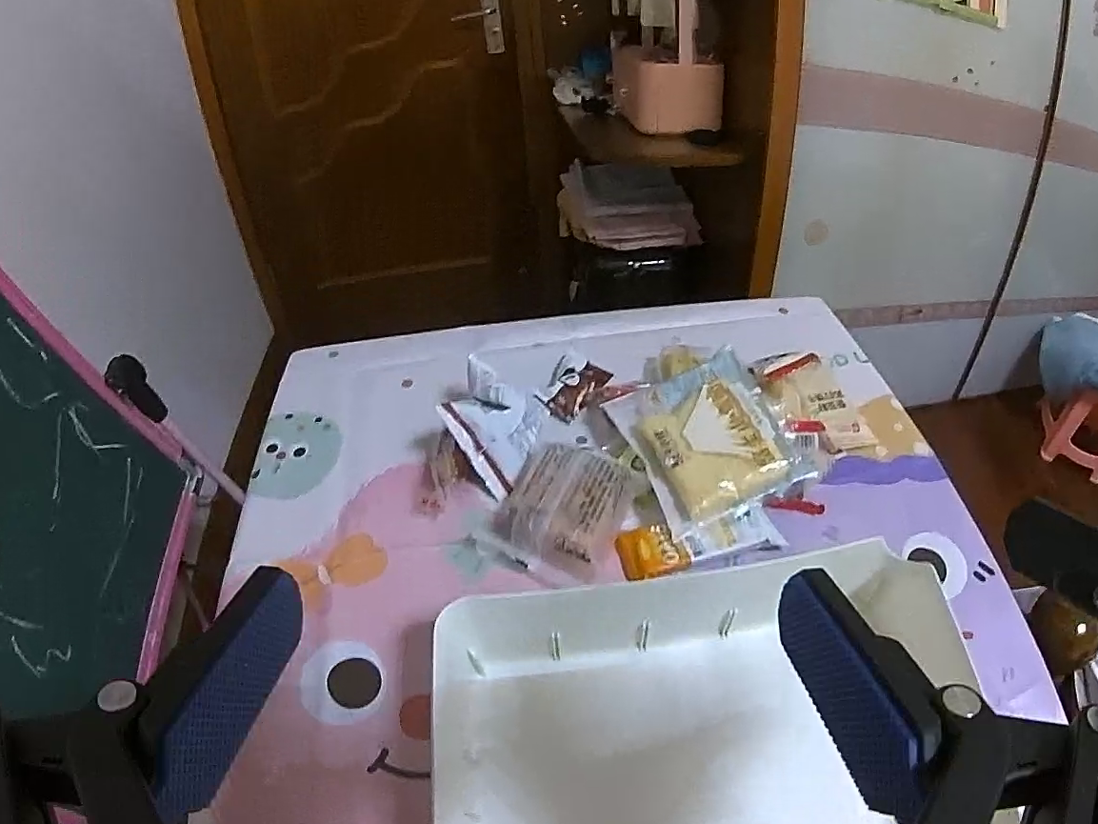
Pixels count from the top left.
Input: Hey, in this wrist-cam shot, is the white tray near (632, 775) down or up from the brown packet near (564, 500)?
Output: down
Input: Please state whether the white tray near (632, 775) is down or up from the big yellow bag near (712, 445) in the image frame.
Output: down
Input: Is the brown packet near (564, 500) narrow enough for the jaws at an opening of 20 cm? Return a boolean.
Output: true
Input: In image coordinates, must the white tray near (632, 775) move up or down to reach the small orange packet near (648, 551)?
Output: up
